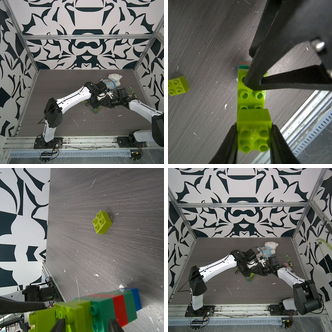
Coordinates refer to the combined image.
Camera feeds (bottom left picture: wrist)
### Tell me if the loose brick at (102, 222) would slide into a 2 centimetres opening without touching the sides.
nope

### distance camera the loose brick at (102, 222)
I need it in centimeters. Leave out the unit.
21.3

